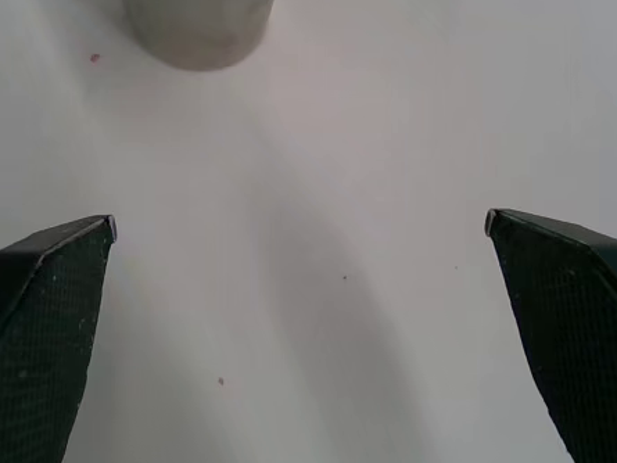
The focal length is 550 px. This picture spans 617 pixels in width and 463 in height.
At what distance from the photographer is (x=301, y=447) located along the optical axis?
0.472 ft

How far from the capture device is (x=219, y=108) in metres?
0.17

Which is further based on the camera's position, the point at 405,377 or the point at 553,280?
the point at 405,377

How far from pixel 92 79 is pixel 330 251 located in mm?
92

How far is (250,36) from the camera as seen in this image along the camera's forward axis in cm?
16.4

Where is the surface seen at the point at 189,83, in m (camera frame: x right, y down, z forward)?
(-0.038, -0.047, 0.170)

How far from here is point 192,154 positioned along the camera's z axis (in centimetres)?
16.4

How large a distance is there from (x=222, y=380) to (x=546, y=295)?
3.51 inches

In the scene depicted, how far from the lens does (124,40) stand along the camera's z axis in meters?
0.17

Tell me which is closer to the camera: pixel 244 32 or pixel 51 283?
pixel 51 283

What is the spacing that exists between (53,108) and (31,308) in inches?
4.57

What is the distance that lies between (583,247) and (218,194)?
107 millimetres

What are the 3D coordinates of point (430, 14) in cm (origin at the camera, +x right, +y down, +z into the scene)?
(4.2, -7.5, 18.6)

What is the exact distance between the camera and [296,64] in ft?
0.58

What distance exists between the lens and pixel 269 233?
0.523 feet

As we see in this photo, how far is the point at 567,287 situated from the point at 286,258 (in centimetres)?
8.9

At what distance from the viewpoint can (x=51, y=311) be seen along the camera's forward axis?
0.07 meters

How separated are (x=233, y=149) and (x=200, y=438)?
0.08 metres

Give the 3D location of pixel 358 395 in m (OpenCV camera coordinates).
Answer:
(0.013, 0.043, 0.149)

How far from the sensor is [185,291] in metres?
0.15
